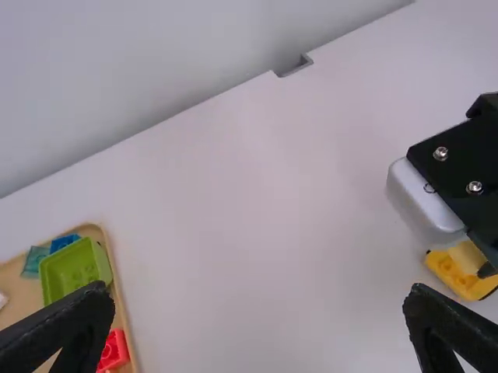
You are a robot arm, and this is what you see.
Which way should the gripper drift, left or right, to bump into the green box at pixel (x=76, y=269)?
left
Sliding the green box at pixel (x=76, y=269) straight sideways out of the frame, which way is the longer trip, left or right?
right
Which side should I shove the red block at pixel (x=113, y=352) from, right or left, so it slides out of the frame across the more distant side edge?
left
